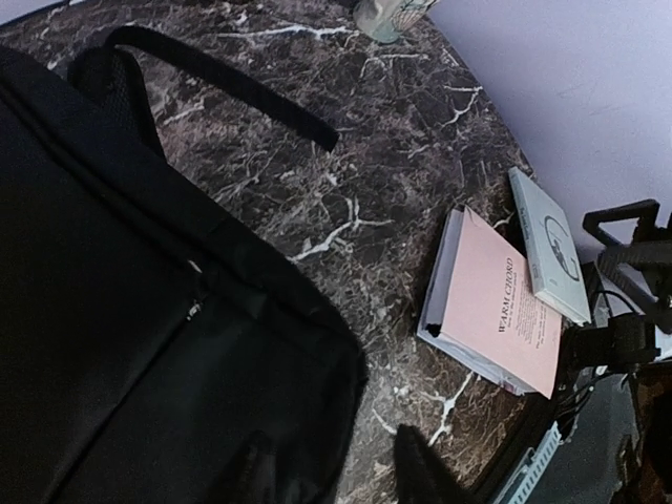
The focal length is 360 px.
[request] In the picture, is moving to the pink book at (500, 331) from the centre a move towards or away from the left edge?
[reply] away from
[request] Which side of the pink book at (500, 331) is its near side to the gripper, left or right, as the camera sees it?
[reply] left
[request] Annotating this image, I draw a line starting at the grey book at (557, 275) and ending at the gripper. Does it head left or right?
[reply] left
